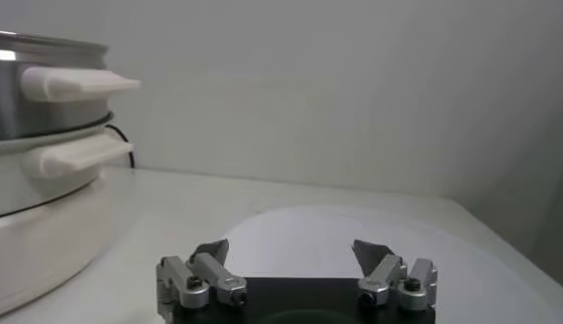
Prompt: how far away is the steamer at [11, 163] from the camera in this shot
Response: 240 millimetres

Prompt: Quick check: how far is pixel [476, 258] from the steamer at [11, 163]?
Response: 471 millimetres

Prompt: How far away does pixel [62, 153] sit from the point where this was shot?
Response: 255 millimetres

